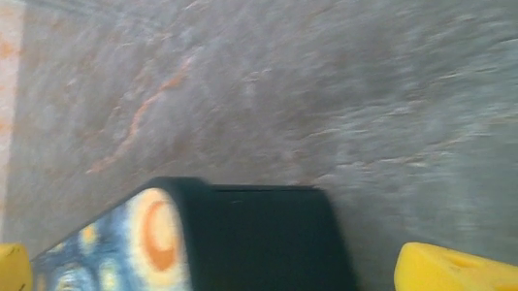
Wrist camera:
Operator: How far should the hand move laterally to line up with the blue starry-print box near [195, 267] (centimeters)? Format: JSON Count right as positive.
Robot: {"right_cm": -0.5}
